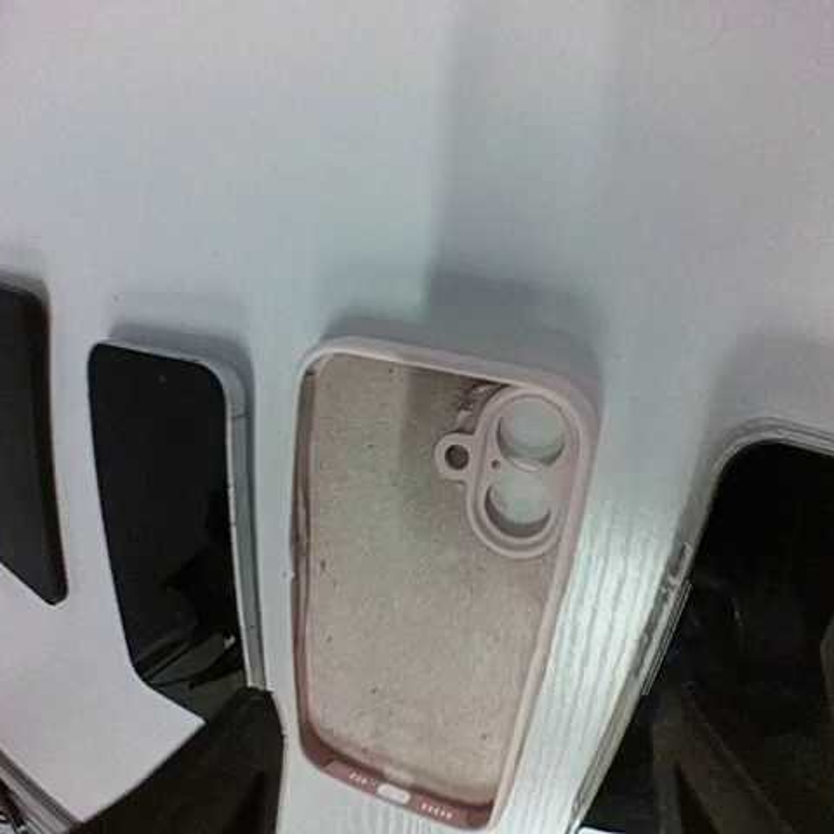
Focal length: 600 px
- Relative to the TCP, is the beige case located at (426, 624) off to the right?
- no
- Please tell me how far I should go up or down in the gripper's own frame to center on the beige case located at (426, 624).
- The gripper should go 3.4cm down.
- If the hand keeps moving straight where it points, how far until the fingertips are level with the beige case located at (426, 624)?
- Around 5.7cm forward.
